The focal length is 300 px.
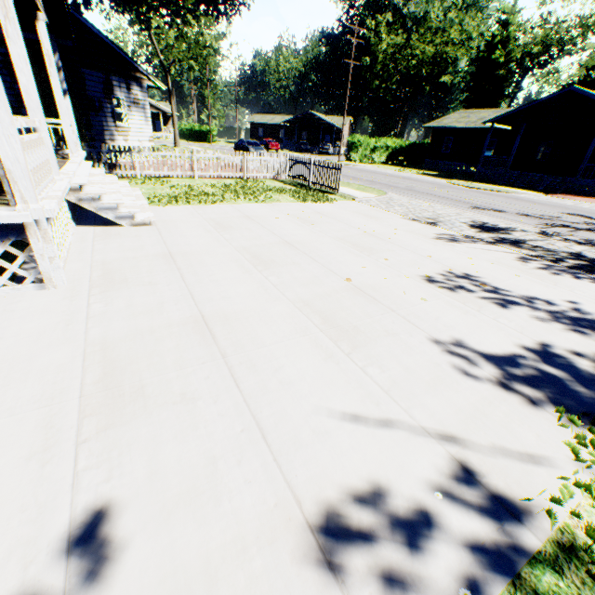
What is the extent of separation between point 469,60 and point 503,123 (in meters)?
60.6

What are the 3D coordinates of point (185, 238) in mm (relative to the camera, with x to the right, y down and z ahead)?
(-2455, -1294, 6520)

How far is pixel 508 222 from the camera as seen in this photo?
10539 mm

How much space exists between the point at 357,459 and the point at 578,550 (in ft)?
4.55

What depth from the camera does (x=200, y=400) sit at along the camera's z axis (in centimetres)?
264

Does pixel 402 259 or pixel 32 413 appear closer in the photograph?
pixel 32 413

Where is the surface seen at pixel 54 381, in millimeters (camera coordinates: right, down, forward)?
(-2209, 764, 2703)

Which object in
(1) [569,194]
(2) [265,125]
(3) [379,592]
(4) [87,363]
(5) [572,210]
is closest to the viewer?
(3) [379,592]

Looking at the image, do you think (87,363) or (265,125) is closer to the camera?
(87,363)

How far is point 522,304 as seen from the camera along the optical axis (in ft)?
15.9

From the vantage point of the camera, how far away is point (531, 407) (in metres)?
2.85

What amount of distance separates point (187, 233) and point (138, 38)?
95704mm

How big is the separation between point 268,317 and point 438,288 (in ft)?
10.2

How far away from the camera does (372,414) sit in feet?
8.67

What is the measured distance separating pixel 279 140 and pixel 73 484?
70.8 m

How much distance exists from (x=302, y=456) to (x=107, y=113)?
72.1 feet

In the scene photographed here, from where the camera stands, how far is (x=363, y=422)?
2.56m

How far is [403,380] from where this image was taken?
3.05 metres

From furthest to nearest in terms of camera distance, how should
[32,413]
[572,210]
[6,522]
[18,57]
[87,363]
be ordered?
[572,210]
[18,57]
[87,363]
[32,413]
[6,522]

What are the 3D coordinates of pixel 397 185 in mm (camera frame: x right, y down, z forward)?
(6199, -6949, 18453)

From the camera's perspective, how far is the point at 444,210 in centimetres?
1168

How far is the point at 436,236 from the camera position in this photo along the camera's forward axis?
825cm
